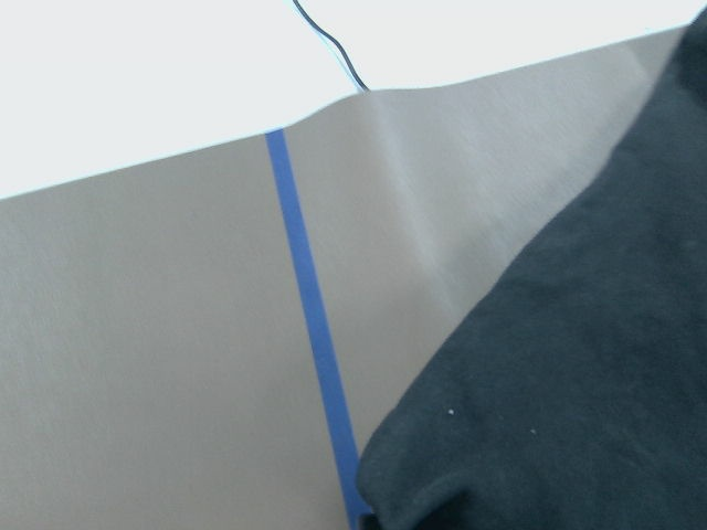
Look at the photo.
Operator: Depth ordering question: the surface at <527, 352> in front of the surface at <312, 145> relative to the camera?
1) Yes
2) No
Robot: 1
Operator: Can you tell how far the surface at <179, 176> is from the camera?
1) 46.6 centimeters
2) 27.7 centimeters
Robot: 2
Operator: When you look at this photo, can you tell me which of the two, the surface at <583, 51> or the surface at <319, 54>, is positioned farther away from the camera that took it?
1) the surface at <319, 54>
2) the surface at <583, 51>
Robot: 1
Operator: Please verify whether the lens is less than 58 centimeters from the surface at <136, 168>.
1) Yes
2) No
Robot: 1
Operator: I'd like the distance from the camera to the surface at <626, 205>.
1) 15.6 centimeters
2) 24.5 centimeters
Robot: 2
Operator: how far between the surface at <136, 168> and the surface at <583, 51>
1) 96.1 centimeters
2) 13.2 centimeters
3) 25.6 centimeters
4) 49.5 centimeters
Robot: 3
